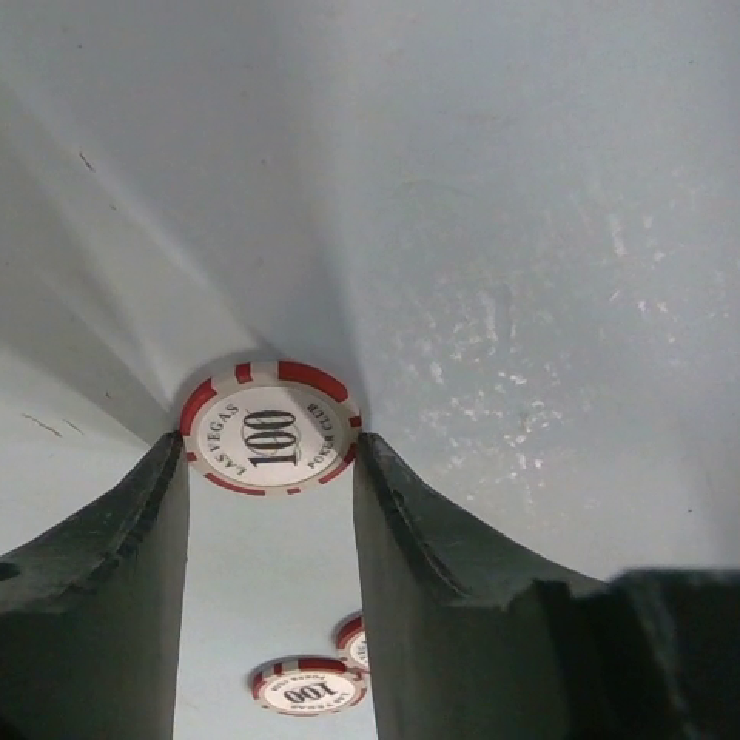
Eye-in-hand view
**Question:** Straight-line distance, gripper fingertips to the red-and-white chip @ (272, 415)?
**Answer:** 0.012 m

